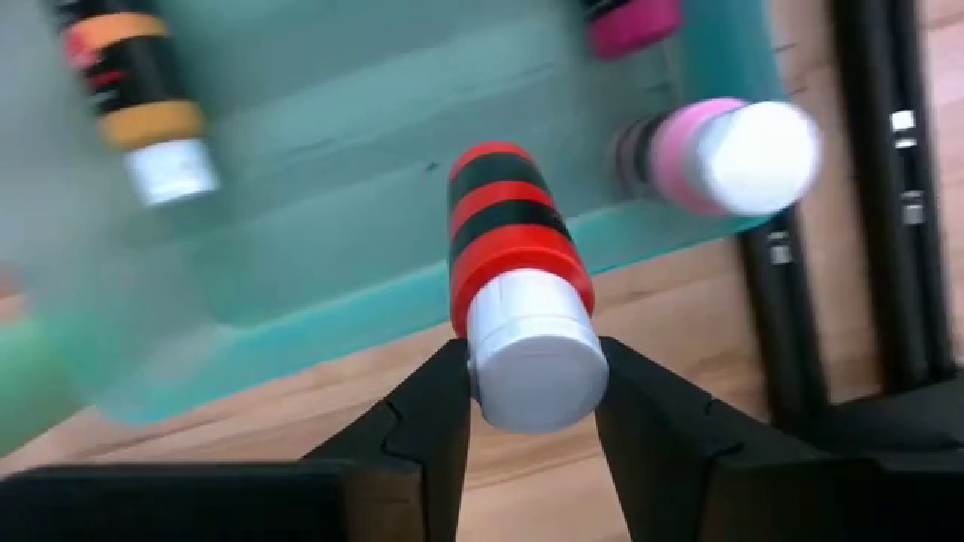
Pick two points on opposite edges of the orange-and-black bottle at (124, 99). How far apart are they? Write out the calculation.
Actual size ~ 3.4 cm
Endpoints: (95, 113), (176, 77)
Size in pixels = sqrt((176 - 95)**2 + (113 - 77)**2) = 89 px
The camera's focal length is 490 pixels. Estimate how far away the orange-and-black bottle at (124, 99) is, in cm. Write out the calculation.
Depth = focal length * actual size / size in pixels = 490 * 3.4 / 89 = 18.7 cm
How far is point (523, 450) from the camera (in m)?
0.25
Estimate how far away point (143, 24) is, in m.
0.19
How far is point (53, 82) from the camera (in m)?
0.21
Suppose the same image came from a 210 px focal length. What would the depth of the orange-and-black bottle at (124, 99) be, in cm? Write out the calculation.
Depth = focal length * actual size / size in pixels = 210 * 3.4 / 89 = 8.0 cm
